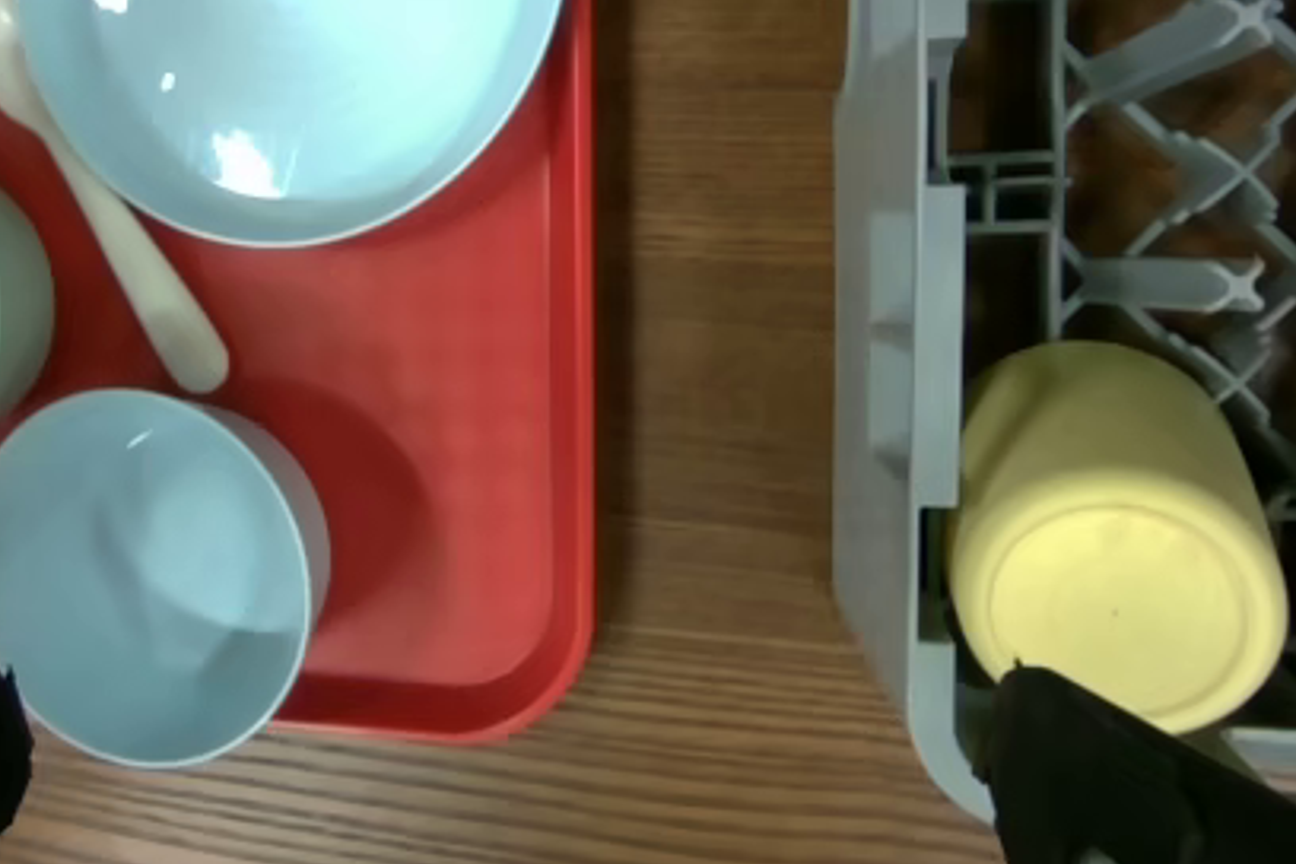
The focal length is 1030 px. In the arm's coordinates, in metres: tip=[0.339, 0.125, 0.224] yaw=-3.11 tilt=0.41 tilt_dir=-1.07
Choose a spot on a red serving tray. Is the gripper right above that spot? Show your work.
Red serving tray: at (414, 328)
Spot straight below the gripper: (647, 402)
Gap right in the picture ≈ -0.075 m
Gap up in the picture ≈ 0.022 m
Picture right, in the arm's axes = (cos(yaw), sin(yaw)) = (cos(-3.11), sin(-3.11)) = (-1.000, -0.032)
Picture up, in the arm's axes = (-sin(yaw), cos(yaw)) = (0.032, -1.000)
Move = gap right · picture right + gap up · picture up = -0.075 · (-1.000, -0.032) + 0.022 · (0.032, -1.000) = (0.076, -0.020) m
New position = tip + move = (0.339, 0.125) + (0.076, -0.020) = (0.415, 0.105) m
Length of the move = √(0.076² + (-0.020)²) = 0.079 m
Lined up (within 0.02 m)? 0.079 ≥ 0.02, so no
